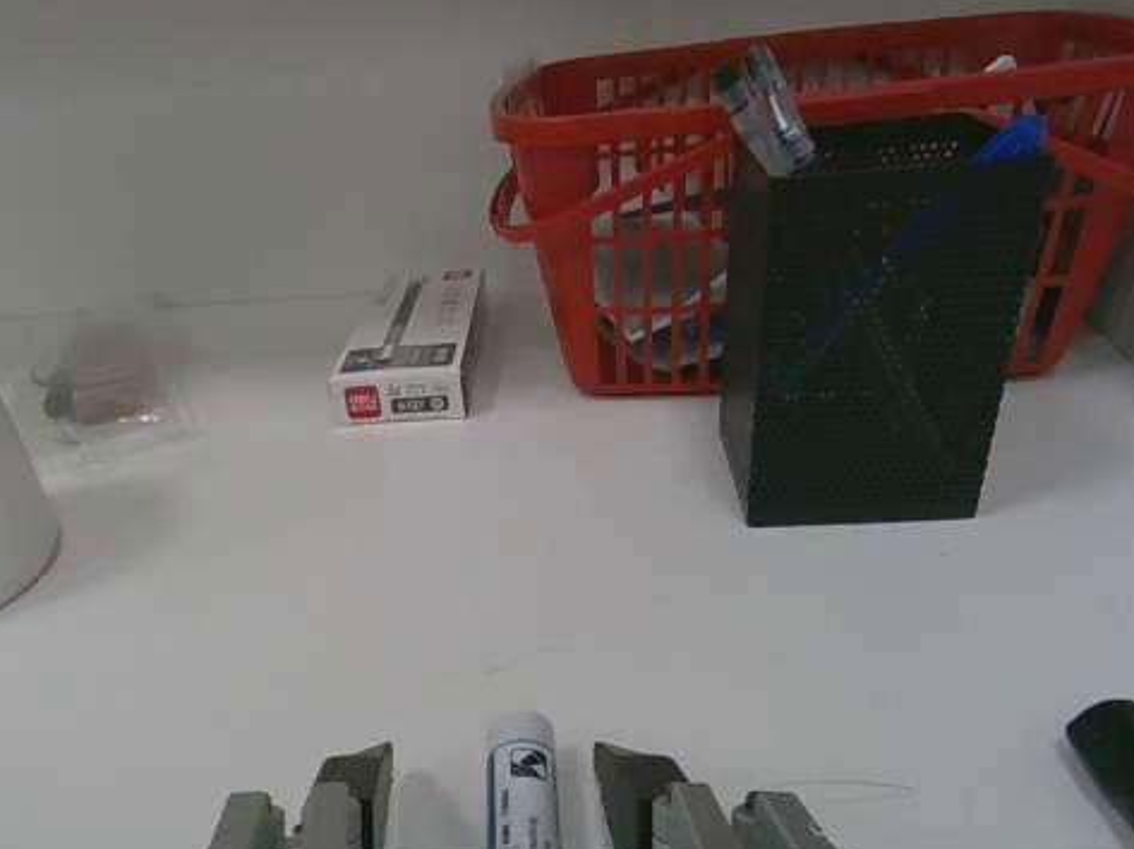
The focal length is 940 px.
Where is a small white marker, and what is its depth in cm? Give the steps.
Location: (514, 785)
Endpoints: (487, 786), (557, 786)
Size in pixels = 557 - 487 = 70 px
Actual size ≈ 1.5 cm
Depth = focal length · actual size / size in pixels = 940 · 1.5 / 70 = 20.1 cm
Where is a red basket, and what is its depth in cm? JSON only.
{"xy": [869, 99], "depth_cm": 29.4}
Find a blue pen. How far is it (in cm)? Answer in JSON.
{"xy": [1008, 140], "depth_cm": 23.8}
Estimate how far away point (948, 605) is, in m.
0.264
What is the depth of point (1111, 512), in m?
0.292
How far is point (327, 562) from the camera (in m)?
0.321
